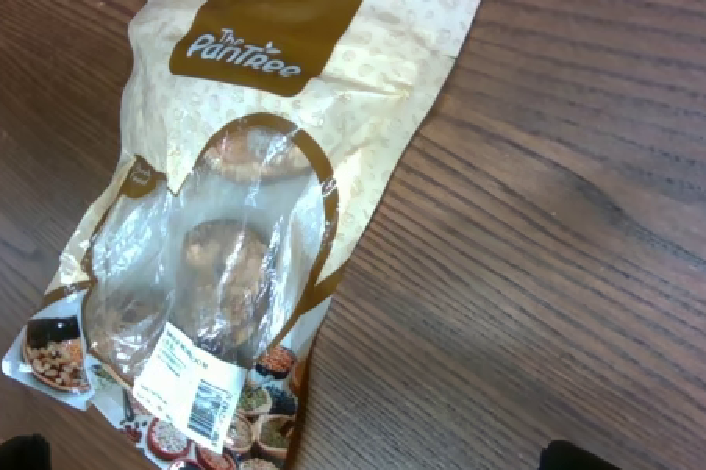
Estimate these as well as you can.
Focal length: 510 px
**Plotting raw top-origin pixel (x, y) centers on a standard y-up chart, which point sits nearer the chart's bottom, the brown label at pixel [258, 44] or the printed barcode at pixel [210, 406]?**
the brown label

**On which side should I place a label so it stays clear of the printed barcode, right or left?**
right

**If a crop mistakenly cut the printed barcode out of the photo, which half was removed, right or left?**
left

